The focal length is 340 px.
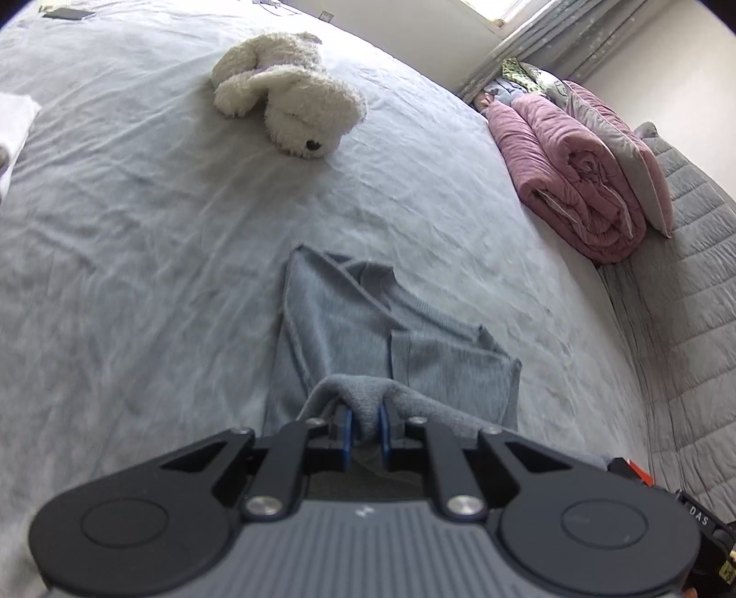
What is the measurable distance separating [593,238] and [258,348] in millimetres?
1099

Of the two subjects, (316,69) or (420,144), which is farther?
(420,144)

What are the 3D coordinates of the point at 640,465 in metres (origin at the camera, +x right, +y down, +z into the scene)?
(0.651, 0.333, 0.561)

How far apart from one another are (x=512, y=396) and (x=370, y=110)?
62.6cm

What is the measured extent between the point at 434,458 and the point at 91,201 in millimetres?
352

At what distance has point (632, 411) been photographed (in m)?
0.642

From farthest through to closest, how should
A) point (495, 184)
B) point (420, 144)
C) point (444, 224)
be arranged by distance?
point (495, 184)
point (420, 144)
point (444, 224)

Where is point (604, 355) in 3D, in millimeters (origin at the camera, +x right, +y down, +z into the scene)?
(579, 76, 679)

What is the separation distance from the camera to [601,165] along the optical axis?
2.508ft

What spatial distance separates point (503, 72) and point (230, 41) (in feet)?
6.038

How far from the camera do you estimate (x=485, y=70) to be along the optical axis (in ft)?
5.504

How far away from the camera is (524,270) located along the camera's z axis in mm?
624

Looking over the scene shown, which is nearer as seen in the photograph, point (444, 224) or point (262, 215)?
point (262, 215)

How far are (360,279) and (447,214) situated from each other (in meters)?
0.294

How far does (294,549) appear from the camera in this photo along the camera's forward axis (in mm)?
48

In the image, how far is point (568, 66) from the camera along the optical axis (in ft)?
5.057

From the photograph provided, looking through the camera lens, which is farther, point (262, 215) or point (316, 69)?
point (316, 69)

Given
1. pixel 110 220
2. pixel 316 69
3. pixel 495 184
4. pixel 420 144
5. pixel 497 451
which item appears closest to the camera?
pixel 497 451

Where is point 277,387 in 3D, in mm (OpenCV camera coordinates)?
(-68, 50, 263)

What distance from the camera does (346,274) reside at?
0.339 m

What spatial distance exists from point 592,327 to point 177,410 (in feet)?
2.806

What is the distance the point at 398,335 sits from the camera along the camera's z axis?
33.4cm

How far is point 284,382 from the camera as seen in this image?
266 mm
